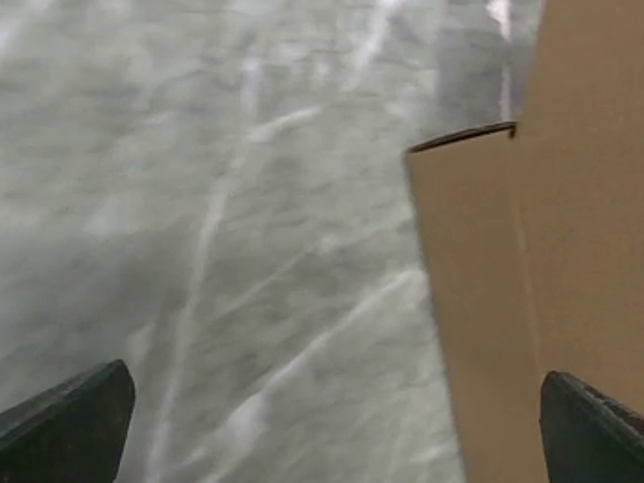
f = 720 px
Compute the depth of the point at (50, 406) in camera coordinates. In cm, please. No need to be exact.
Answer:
Close to 12 centimetres.
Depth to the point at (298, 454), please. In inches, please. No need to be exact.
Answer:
The camera is 10 inches from the point at (298, 454).
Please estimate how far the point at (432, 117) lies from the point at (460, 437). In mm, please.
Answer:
It's about 124 millimetres.
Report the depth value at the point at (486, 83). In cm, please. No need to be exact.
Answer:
Approximately 29 centimetres.
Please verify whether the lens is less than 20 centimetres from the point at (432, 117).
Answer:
No
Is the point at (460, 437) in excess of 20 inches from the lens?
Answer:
No
